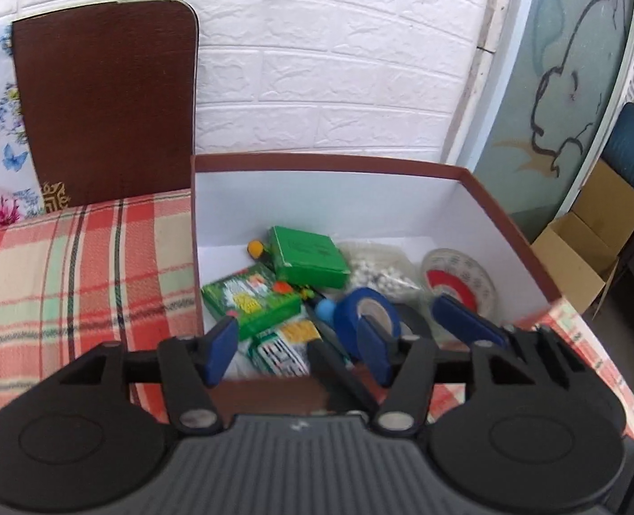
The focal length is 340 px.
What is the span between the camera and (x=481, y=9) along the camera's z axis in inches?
16.07

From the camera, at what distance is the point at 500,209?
0.291 m

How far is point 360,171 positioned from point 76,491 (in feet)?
0.976

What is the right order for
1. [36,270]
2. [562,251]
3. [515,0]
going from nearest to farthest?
1. [36,270]
2. [515,0]
3. [562,251]

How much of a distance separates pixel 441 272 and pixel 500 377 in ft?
0.836

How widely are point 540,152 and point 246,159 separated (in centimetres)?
89.9

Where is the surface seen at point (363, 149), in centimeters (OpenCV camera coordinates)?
(7.7, -17.4, 52.1)

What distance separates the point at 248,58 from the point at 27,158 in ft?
0.941

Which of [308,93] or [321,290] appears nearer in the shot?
[321,290]

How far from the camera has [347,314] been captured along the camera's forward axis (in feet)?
0.787

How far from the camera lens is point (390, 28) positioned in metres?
0.385

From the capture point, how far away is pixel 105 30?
22.3cm

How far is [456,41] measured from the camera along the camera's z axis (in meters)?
0.440

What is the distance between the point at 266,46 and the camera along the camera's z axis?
339 mm

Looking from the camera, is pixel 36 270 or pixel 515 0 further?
pixel 515 0

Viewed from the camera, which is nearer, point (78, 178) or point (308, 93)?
point (78, 178)

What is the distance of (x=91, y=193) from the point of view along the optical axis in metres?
0.330

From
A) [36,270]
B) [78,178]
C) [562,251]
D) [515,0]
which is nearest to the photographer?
[36,270]

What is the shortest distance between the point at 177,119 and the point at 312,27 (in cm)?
20.1

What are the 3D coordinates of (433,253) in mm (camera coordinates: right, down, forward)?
(114, -3, 315)

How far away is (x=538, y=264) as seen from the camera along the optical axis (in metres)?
0.251

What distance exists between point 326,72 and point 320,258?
27.2 cm

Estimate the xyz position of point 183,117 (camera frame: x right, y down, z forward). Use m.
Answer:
(-0.149, -0.157, 0.332)
